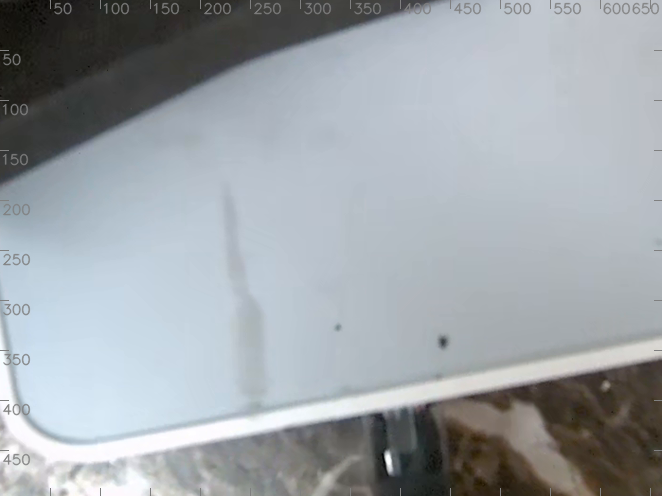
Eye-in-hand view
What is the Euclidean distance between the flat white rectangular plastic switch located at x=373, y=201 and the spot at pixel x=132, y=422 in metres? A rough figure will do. About 0.04 m.
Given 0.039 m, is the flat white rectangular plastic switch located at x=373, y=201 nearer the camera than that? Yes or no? No.
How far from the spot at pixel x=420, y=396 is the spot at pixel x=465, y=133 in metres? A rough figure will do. About 0.03 m.
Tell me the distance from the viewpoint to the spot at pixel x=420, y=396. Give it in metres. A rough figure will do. About 0.08 m.
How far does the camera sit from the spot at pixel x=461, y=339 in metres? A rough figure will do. About 0.08 m.
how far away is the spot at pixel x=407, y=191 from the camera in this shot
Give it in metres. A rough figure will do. About 0.08 m.
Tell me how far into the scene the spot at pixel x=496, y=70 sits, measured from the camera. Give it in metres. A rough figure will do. About 0.08 m.
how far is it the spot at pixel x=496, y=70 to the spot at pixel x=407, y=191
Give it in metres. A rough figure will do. About 0.02 m.
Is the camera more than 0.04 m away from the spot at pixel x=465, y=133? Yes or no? Yes.
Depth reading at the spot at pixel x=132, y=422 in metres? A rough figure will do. About 0.09 m.
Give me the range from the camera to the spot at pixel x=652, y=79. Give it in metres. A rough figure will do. About 0.08 m.
